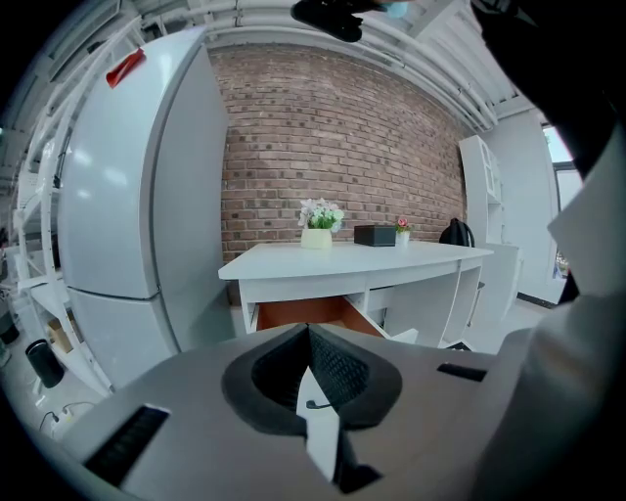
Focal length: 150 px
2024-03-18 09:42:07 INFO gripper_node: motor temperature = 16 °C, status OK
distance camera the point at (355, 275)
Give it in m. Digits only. 0.365
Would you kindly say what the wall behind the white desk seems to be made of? It seems to be made of brick.
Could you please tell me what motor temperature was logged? 16 °C
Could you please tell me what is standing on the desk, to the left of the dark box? Flowers in a pale pot.
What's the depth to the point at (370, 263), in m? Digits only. 0.327
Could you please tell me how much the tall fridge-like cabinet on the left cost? Sorry, the photo can't show that.
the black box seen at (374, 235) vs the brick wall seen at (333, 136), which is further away brick wall
